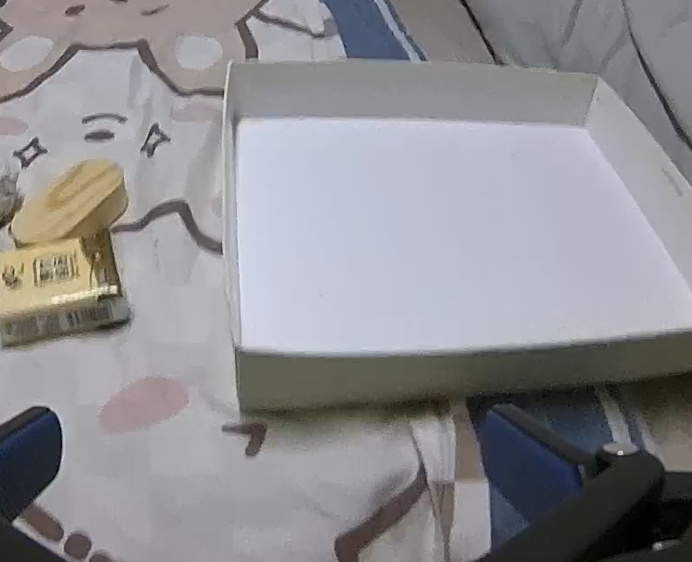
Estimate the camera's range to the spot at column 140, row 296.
0.359 meters
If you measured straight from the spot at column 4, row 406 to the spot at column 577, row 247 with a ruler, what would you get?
0.370 meters
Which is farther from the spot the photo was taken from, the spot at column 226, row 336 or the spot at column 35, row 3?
the spot at column 35, row 3
